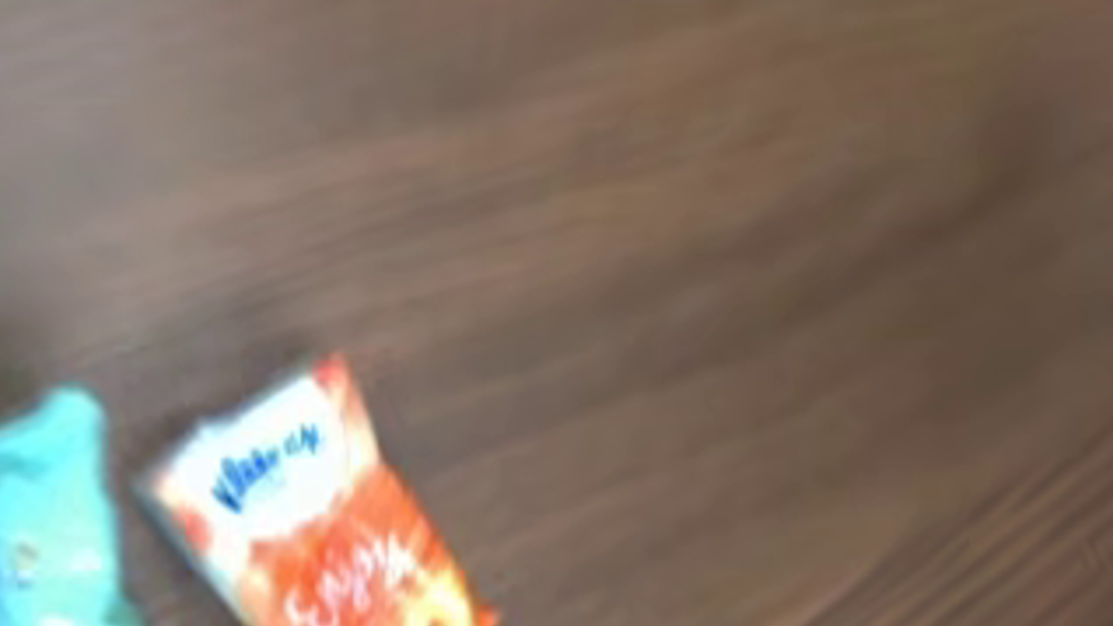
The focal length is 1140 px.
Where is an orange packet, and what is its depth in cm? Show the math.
Pixel: (281, 498)
Endpoints: (239, 616), (403, 491)
Span in pixels = sqrt((403 - 239)^2 + (616 - 491)^2) = 206 px
Real span: about 4.3 cm
Depth = focal length * real span / span in pixels = 1140 * 4.3 / 206 = 23.8 cm
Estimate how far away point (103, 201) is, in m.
0.25
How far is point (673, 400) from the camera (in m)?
0.31
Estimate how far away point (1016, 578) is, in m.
0.36
